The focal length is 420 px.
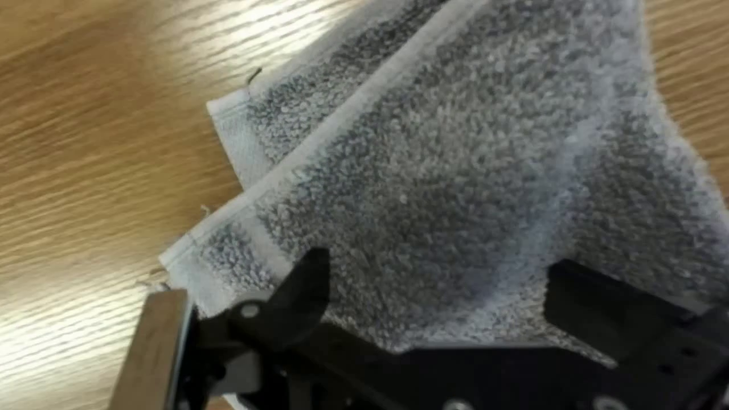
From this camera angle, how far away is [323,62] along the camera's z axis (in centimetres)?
14.6

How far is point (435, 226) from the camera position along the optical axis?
0.148 m

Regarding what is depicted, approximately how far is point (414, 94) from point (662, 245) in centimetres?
9.8

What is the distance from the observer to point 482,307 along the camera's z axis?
15.5 cm

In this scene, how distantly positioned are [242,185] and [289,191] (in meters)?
0.020

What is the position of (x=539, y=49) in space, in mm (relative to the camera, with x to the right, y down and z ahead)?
(54, -50, 131)

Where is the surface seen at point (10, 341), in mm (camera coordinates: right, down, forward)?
(-162, 61, 190)

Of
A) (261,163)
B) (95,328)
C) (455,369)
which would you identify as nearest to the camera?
(455,369)

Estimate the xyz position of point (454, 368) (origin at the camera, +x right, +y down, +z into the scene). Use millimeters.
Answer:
(17, 31, 81)

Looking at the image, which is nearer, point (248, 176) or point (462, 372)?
point (462, 372)

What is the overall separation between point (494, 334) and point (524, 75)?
9.3cm

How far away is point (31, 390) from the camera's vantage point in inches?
7.66

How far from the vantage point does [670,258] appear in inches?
5.55

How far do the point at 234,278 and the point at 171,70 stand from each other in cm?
8.1

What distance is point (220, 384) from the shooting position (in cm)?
8.2

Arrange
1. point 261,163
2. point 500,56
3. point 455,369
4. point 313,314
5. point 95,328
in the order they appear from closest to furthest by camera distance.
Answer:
point 455,369 < point 313,314 < point 500,56 < point 261,163 < point 95,328

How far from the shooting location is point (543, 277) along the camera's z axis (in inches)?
4.87

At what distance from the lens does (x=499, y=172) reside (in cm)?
13.9

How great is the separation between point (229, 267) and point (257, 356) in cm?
7.3

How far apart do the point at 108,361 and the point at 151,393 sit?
13.6cm

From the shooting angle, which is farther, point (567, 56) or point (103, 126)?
point (103, 126)

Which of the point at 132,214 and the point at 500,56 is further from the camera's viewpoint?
the point at 132,214

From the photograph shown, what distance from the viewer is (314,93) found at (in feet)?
0.489
